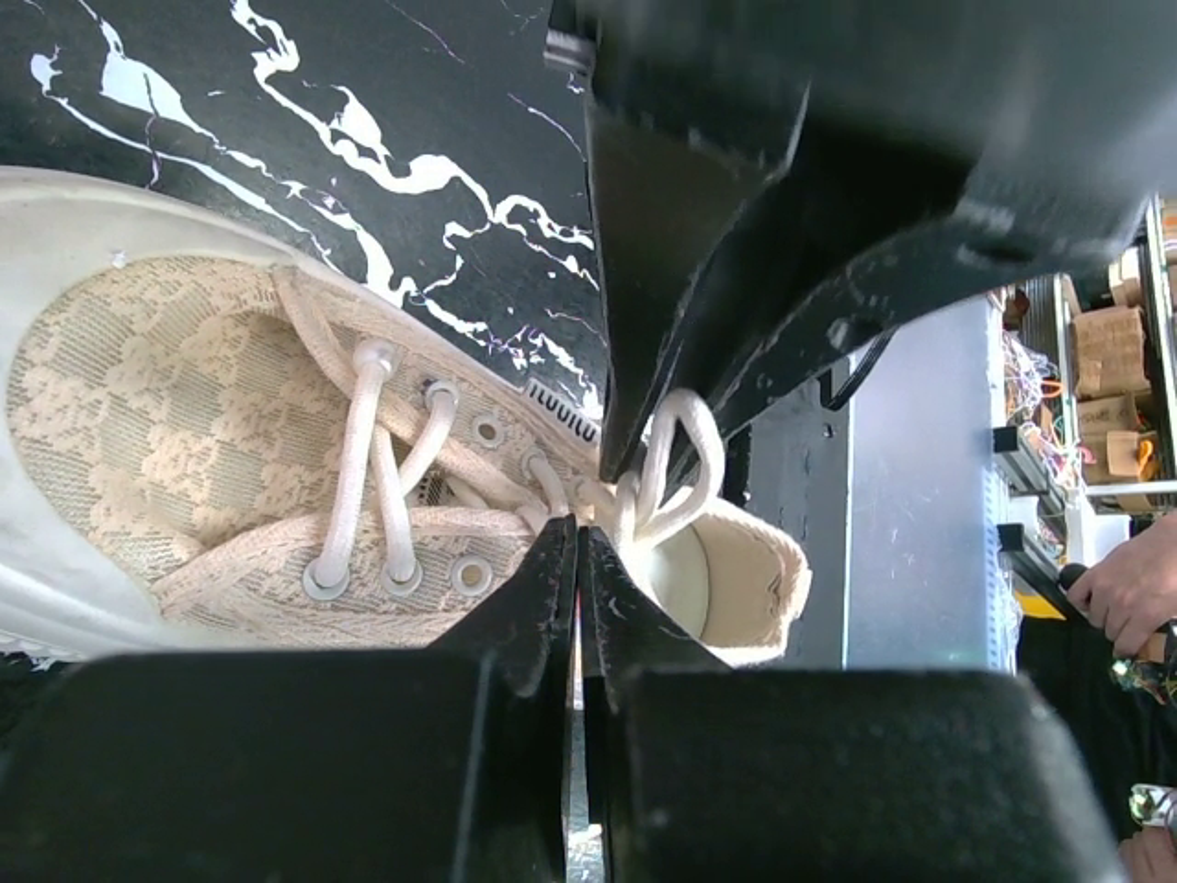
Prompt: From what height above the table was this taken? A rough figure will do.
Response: Approx. 19 cm

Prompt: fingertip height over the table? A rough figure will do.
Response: Approx. 9 cm

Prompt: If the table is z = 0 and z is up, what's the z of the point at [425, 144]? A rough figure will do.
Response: Approx. 0 cm

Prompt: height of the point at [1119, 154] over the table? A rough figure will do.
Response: Approx. 18 cm

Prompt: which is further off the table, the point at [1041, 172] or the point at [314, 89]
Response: The point at [1041, 172]

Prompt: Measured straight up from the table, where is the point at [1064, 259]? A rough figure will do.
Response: Approx. 18 cm

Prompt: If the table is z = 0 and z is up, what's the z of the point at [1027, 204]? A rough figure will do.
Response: Approx. 18 cm

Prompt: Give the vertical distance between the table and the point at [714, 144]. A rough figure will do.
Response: Approx. 15 cm

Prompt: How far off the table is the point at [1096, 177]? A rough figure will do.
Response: Approx. 18 cm

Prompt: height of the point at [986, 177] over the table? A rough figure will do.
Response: Approx. 17 cm

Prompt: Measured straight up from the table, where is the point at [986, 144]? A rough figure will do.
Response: Approx. 17 cm

